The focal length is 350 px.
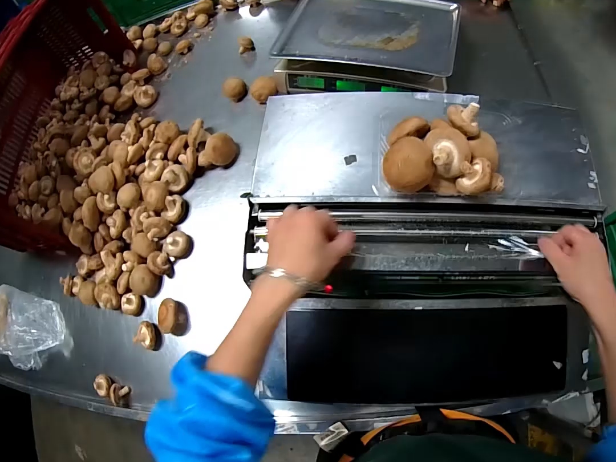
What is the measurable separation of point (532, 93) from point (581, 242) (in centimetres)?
45.4

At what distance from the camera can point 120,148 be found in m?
0.672

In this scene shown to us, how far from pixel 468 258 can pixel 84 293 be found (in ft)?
2.375

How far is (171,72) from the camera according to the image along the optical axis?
81.9 centimetres

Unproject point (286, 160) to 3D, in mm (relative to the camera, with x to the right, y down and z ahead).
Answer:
(-30, -93, 461)

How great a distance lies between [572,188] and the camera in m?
0.366

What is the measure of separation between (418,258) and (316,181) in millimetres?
160

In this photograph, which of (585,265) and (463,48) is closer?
(585,265)

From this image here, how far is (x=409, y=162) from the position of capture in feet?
1.145

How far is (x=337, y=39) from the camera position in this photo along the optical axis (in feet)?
1.922

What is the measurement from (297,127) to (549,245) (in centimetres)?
35.5

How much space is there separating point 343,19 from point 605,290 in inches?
24.99

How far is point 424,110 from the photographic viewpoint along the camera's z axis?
436 mm

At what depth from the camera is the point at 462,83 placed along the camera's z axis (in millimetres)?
621

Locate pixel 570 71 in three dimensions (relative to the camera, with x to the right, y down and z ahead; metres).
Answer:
(0.580, -0.397, 0.586)

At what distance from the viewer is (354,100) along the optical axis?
470mm

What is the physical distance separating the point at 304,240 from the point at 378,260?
0.115 metres

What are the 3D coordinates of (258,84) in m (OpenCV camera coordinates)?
(-0.113, -0.299, 0.679)

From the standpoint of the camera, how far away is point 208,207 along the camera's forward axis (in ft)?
2.154
